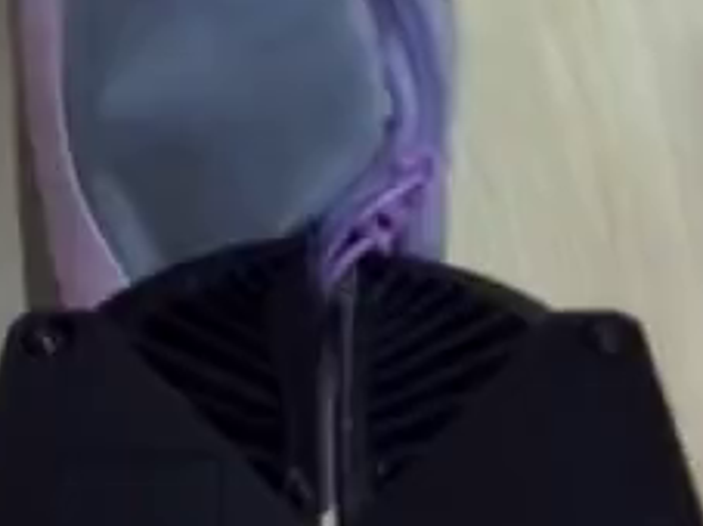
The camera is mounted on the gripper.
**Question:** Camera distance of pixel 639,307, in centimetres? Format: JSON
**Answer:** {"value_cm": 40.4}

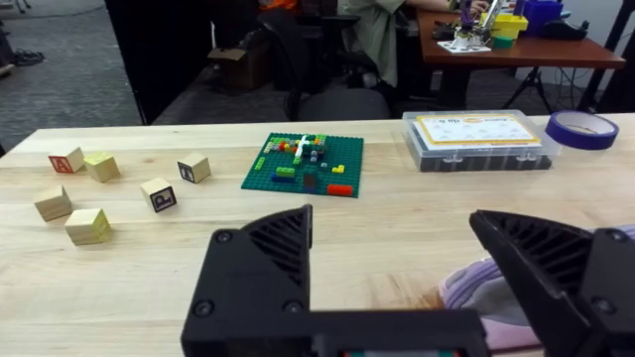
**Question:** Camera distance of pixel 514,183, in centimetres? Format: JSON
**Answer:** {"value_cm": 46.8}

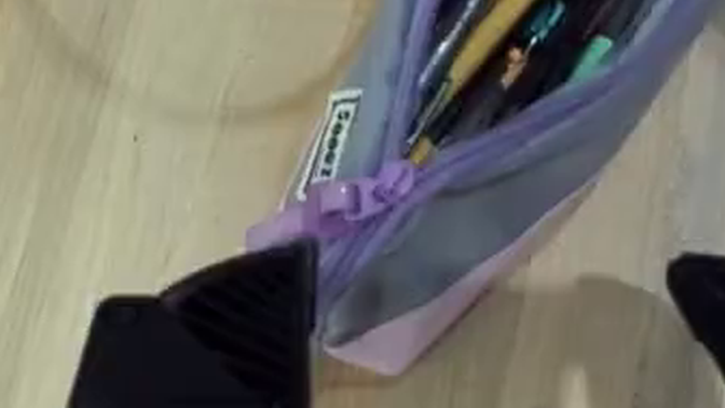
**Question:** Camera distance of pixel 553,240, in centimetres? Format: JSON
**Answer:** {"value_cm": 31.0}

